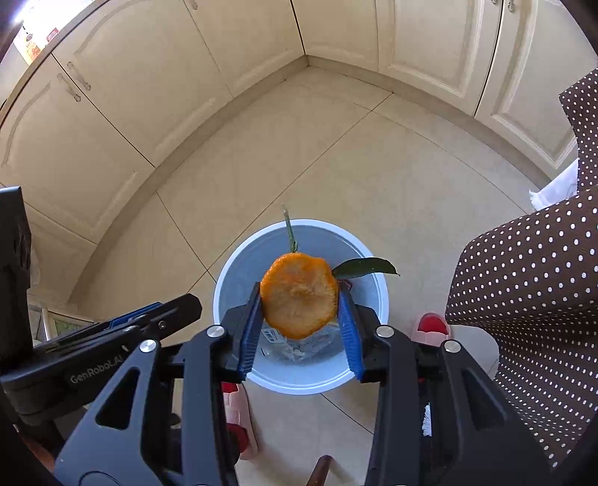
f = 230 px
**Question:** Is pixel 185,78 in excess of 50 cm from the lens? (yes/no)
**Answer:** Yes.

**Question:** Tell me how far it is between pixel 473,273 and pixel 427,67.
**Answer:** 73.5 cm.

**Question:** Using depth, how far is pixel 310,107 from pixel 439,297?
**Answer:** 79.6 cm.

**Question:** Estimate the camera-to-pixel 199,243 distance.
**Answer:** 67.5 cm.

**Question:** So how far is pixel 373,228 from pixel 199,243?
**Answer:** 51.7 cm.

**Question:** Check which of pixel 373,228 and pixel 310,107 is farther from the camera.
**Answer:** Pixel 310,107.

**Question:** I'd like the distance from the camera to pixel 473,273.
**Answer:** 19.6 cm.

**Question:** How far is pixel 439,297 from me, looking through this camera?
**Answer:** 47.3 cm.

